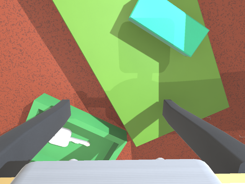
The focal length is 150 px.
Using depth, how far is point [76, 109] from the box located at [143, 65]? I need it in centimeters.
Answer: Close to 10.4 cm.
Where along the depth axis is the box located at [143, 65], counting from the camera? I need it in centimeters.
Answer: Somewhere near 15.3 cm.
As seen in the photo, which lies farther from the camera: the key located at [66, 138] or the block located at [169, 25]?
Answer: the key
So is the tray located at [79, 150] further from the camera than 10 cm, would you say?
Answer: yes
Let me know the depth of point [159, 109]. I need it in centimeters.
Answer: The camera is 16.9 cm from point [159, 109].
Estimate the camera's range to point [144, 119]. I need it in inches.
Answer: Approximately 6.8 in.
